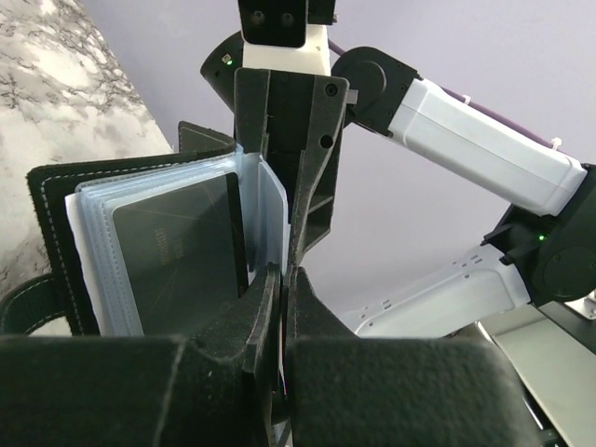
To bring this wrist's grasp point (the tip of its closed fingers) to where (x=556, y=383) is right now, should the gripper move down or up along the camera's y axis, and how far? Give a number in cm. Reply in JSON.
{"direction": "down", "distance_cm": 103.0}

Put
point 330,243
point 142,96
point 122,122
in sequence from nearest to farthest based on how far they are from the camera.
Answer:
1. point 122,122
2. point 142,96
3. point 330,243

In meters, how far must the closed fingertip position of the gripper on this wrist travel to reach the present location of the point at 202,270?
0.038

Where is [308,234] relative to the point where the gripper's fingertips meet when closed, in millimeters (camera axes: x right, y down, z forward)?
(12, -15, 86)

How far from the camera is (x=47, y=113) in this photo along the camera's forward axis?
32.5cm

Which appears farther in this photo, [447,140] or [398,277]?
[398,277]

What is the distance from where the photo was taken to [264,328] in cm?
8.2

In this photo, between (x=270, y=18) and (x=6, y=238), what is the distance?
0.221 meters

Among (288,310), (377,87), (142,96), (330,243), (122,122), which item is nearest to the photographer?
(288,310)

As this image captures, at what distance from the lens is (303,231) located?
19.6 cm

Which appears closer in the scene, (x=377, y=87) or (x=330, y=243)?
(x=377, y=87)

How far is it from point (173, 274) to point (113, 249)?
2.8cm

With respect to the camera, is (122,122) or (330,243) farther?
(330,243)

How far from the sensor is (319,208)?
0.252 meters

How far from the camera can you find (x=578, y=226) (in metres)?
0.320

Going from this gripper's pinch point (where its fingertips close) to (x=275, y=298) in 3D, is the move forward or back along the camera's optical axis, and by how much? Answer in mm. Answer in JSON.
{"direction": "back", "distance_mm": 41}

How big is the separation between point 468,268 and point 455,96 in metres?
0.169

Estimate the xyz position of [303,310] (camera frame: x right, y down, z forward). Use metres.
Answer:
(0.000, 0.021, 0.094)

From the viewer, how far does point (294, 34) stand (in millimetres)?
223

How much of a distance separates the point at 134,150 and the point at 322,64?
1.024 ft

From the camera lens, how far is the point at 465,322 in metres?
0.372

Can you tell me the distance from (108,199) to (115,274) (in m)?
0.028

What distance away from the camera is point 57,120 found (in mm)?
333

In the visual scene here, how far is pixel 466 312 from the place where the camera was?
0.368 meters

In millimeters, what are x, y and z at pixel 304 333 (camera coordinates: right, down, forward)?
(1, 23, 78)

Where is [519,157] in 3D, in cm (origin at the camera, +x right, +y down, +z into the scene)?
(19.2, -6.2, 31.8)

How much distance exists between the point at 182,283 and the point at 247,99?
12.0cm
